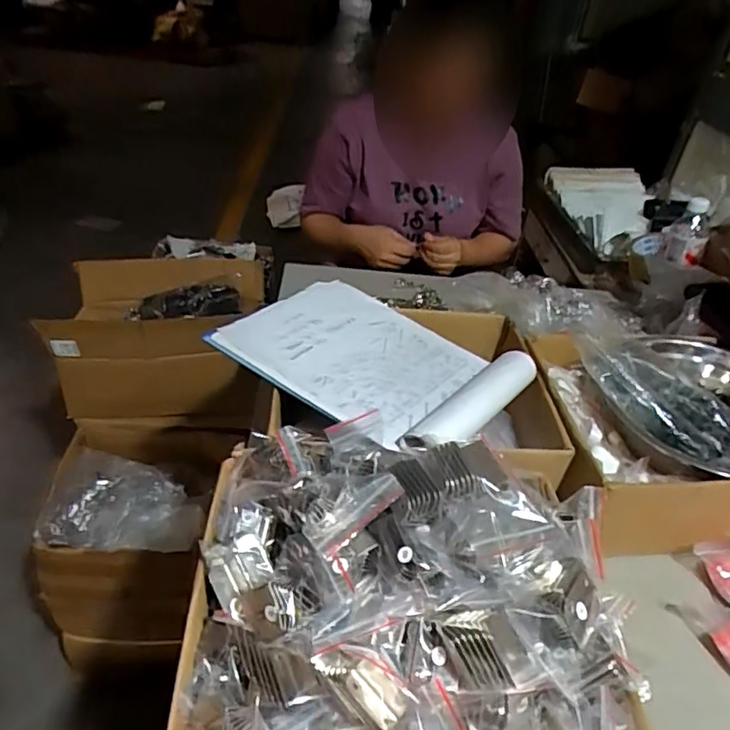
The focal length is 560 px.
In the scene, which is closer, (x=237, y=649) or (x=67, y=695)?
(x=237, y=649)

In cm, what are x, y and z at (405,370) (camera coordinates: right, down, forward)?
(4.5, 0.6, 62.5)

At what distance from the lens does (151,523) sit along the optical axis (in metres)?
1.088

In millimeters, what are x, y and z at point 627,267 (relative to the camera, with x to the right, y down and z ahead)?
(533, -198, 1144)

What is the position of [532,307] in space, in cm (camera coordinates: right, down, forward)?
(20.5, -7.0, 68.8)

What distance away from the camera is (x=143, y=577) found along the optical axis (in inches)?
38.79

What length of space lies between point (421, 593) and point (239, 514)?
6.73 inches

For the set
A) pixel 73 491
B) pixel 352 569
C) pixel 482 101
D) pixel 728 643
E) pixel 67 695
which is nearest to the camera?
pixel 352 569

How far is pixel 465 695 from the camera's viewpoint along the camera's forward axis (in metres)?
0.342

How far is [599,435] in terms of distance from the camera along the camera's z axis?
0.648 meters

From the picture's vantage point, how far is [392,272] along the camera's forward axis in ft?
3.529

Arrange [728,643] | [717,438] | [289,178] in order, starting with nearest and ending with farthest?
[728,643] → [717,438] → [289,178]

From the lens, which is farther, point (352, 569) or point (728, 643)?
point (728, 643)

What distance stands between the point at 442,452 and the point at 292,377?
0.772 feet

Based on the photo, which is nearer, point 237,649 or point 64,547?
point 237,649

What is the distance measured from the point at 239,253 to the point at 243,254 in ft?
0.037

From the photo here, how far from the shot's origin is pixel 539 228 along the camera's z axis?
1.450m

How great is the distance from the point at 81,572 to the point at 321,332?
67.1 cm

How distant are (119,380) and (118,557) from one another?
394mm

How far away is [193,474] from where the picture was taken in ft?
4.051

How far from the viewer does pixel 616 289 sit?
3.786ft

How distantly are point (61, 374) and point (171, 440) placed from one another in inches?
10.99

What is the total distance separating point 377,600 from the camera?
371 millimetres
